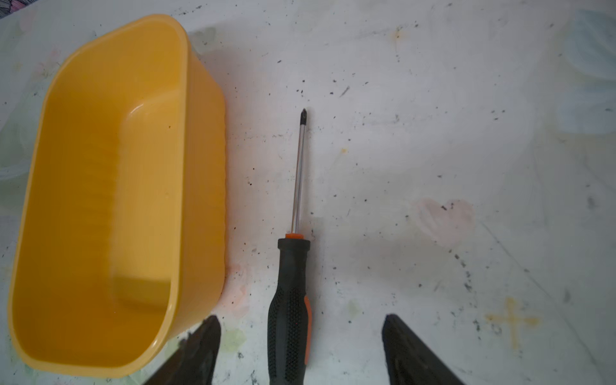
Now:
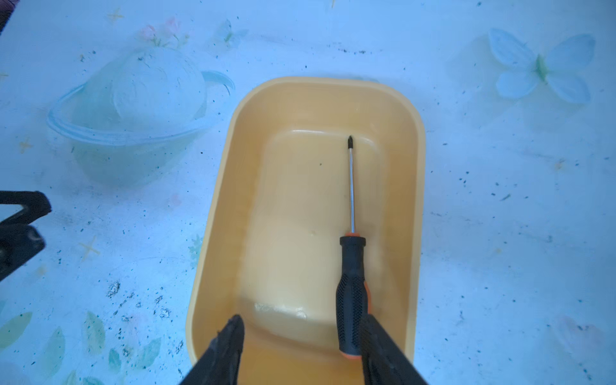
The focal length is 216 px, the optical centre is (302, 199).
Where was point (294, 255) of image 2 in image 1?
[155, 222]
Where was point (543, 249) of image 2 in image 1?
[390, 132]
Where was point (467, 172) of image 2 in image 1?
[303, 81]
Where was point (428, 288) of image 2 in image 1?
[277, 215]
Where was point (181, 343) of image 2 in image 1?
hidden
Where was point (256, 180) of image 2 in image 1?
[118, 162]
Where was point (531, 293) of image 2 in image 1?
[383, 185]
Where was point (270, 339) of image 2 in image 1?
[140, 310]
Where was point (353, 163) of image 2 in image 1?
hidden
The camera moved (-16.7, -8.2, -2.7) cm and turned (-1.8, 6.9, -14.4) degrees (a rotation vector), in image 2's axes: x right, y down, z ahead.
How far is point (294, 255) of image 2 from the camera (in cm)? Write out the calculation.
In image 1: (155, 222)
Lens distortion: small
With the camera's turn undone = (155, 222) rotated by (1.8, -6.9, 14.4) degrees = (113, 173)
Shift in x = 113 − 294 = -181 px
Pixels from centre = 113 − 302 = -189 px
Depth = (focal length × move right − pixels from centre × move ahead) / shift = (216 × (-16.7) − (-189) × (-2.7)) / (-181) = (-3607.2 − 510.3) / (-181) = -4117.5 / (-181) = 22.7 cm
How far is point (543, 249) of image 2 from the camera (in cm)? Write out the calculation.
In image 1: (390, 132)
Lens distortion: small
With the camera's turn undone = (390, 132) rotated by (1.8, -6.9, 14.4) degrees = (376, 148)
Shift in x = 376 − 543 = -167 px
Pixels from centre = 376 − 302 = 74 px
Depth = (focal length × move right − pixels from centre × move ahead) / shift = (216 × (-16.7) − 74 × (-2.7)) / (-167) = (-3607.2 − (-199.8)) / (-167) = -3407.4 / (-167) = 20.4 cm
